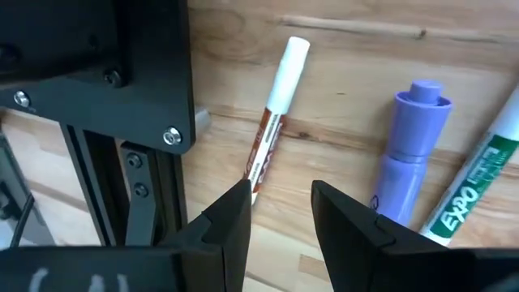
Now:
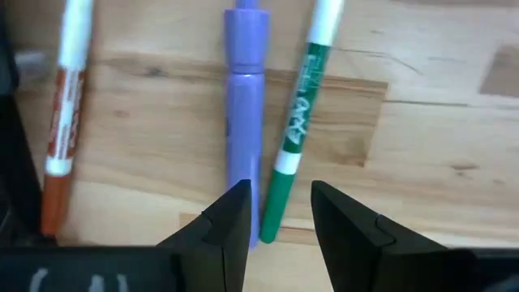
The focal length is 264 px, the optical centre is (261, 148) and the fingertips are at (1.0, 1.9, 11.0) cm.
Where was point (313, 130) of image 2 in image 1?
[470, 212]
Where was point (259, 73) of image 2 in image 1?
[422, 162]
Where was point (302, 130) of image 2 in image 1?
[460, 219]
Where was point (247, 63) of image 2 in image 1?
[412, 154]
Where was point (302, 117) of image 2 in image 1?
[464, 207]
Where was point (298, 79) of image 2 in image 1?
[469, 166]
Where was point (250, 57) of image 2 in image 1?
[418, 149]
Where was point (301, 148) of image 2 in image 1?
[453, 234]
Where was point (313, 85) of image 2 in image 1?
[488, 178]
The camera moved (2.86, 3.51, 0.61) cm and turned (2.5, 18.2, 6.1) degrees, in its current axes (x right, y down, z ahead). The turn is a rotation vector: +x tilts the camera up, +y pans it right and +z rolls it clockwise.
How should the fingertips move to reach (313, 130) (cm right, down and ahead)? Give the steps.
In image 1: (470, 212)
Lens distortion: small
Corrected for the turn = (470, 212) rotated by (-2.5, -18.2, -6.1) degrees = (364, 197)
Disparity in y = 197 - 130 = 67 px
Pixels from centre = 197 - 148 = 49 px
Depth = (focal length * move down - pixels from centre * move ahead) / disparity = (264 * 3.51 - 49 * 0.61) / 67 = (926.64 - 29.89) / 67 = 896.75 / 67 = 13.4 cm
Right of the camera = (x - centre x) * depth / focal length = (313 - 261) * 13.4 / 264 = 2.6 cm
Down from the camera = (y - centre y) * depth / focal length = (130 - 148) * 13.4 / 264 = -0.9 cm
Offset = (right, down, depth) - fingertips = (2.6, -0.9, 13.4) - (1.0, 1.9, 11.0) = (1.6, -2.8, 2.4) cm
Would closing now pinch that exact spot? no
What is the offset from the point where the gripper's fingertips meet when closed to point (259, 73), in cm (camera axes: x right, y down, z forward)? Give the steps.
In image 1: (422, 162)
Lens distortion: small
Corrected for the turn = (422, 162) rotated by (-2.5, -18.2, -6.1) degrees = (324, 160)
Disparity in y = 160 - 73 = 87 px
Pixels from centre = 160 - 148 = 12 px
Depth = (focal length * move down - pixels from centre * move ahead) / disparity = (264 * 3.51 - 12 * 0.61) / 87 = (926.64 - 7.32) / 87 = 919.32 / 87 = 10.6 cm
Right of the camera = (x - centre x) * depth / focal length = (259 - 261) * 10.6 / 264 = -0.1 cm
Down from the camera = (y - centre y) * depth / focal length = (73 - 148) * 10.6 / 264 = -3.0 cm
Offset = (right, down, depth) - fingertips = (-0.1, -3.0, 10.6) - (1.0, 1.9, 11.0) = (-1.1, -4.9, -0.4) cm
Would closing now pinch that exact spot? no
